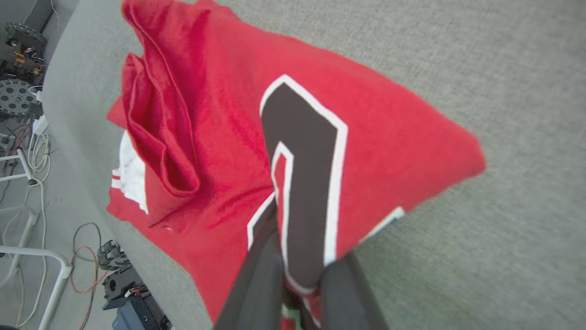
1. Depth of the spot at 382,41 from the viewer?
approx. 5.0 in
2. Checking: how far is the spot at 86,308 from my camera right now?
approx. 32.7 in
3. Which of the spot at 525,298 and the spot at 223,283 is at the greater distance from the camera?
the spot at 223,283
4. please estimate depth for the spot at 172,262
approx. 7.0 in
5. How far is the spot at 382,41 away from the spot at 245,155?
approx. 4.1 in
